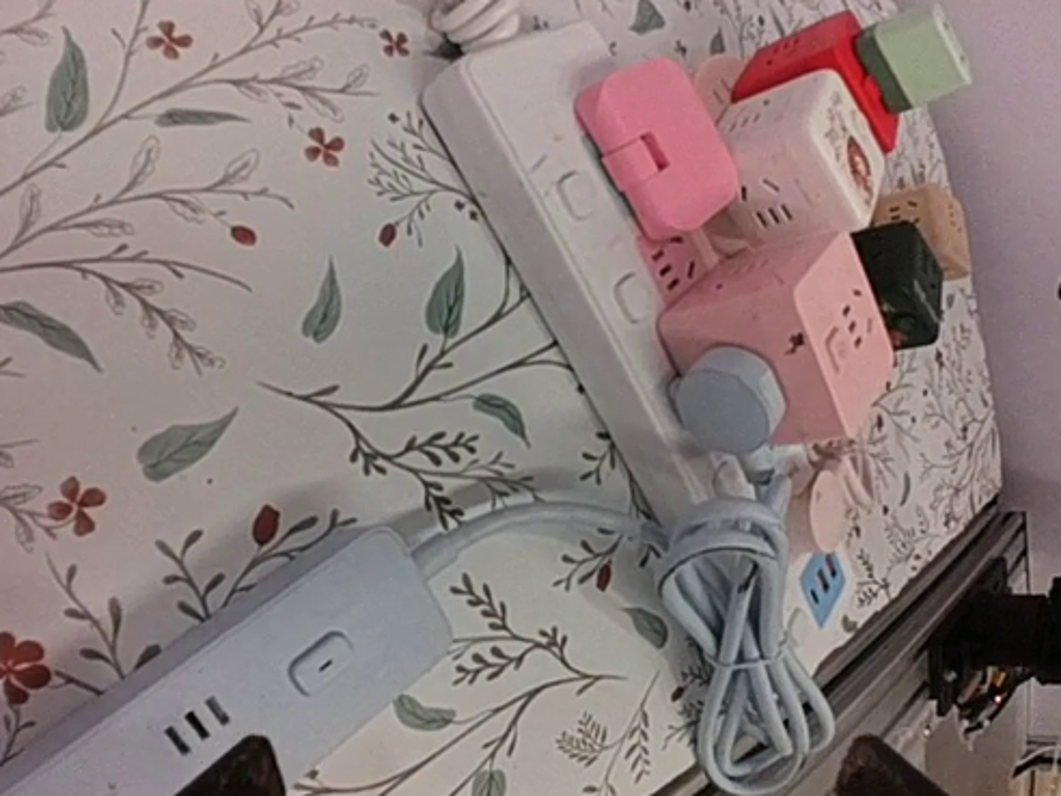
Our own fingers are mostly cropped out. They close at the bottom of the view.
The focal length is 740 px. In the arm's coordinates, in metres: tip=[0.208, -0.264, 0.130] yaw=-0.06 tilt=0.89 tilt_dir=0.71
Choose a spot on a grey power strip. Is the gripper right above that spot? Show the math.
Grey power strip: at (298, 665)
Where the gripper would land: (292, 662)
Offset right in the image: about 0.001 m
Offset up in the image: about 0.000 m
Image right, in the arm's axes = (cos(yaw), sin(yaw)) = (cos(-0.06), sin(-0.06)) = (0.998, -0.060)
Image up, in the arm's axes = (-sin(yaw), cos(yaw)) = (0.060, 0.998)
Move = offset right * image right + offset up * image up = 0.001 * (0.998, -0.060) + 0.000 * (0.060, 0.998) = (0.001, 0.000) m
New position = tip + move = (0.208, -0.264) + (0.001, 0.000) = (0.209, -0.264) m
Length of the move = sqrt(0.001^2 + 0.000^2) = 0.001 m
Lined up (within 0.02 m)? 0.001 < 0.02, so yes
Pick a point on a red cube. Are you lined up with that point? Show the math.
Red cube: at (827, 46)
Where the gripper would land: (292, 662)
Offset right in the image: about 0.194 m
Offset up in the image: about 0.239 m
Image right, in the arm's axes = (cos(yaw), sin(yaw)) = (cos(-0.06), sin(-0.06)) = (0.998, -0.060)
Image up, in the arm's axes = (-sin(yaw), cos(yaw)) = (0.060, 0.998)
Move = offset right * image right + offset up * image up = 0.194 * (0.998, -0.060) + 0.239 * (0.060, 0.998) = (0.208, 0.227) m
New position = tip + move = (0.208, -0.264) + (0.208, 0.227) = (0.416, -0.037) m
Length of the move = sqrt(0.208^2 + 0.227^2) = 0.308 m
Lined up (within 0.02 m)? 0.308 >= 0.02, so no
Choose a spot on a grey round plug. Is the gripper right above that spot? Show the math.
Grey round plug: at (729, 402)
Where the gripper would land: (292, 662)
Offset right in the image: about 0.134 m
Offset up in the image: about 0.075 m
Image right, in the arm's axes = (cos(yaw), sin(yaw)) = (cos(-0.06), sin(-0.06)) = (0.998, -0.060)
Image up, in the arm's axes = (-sin(yaw), cos(yaw)) = (0.060, 0.998)
Move = offset right * image right + offset up * image up = 0.134 * (0.998, -0.060) + 0.075 * (0.060, 0.998) = (0.138, 0.067) m
New position = tip + move = (0.208, -0.264) + (0.138, 0.067) = (0.346, -0.197) m
Length of the move = sqrt(0.138^2 + 0.067^2) = 0.153 m
Lined up (within 0.02 m)? 0.153 >= 0.02, so no
